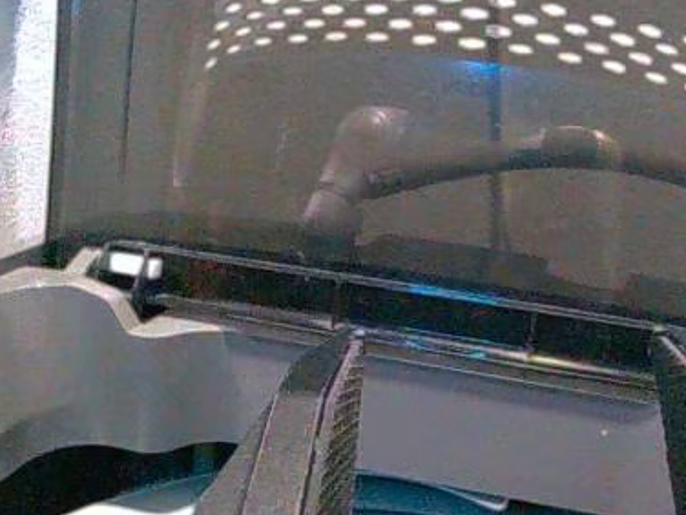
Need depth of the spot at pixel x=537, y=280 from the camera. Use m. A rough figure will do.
Approximately 0.37 meters
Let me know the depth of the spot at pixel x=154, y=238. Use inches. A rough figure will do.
Approximately 17 inches
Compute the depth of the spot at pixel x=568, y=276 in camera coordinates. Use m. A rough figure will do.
Approximately 0.36 meters
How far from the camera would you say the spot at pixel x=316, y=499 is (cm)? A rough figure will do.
Approximately 8 centimeters
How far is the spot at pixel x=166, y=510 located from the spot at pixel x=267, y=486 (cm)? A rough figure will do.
Approximately 38 centimeters
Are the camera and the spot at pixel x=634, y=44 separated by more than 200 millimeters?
Yes
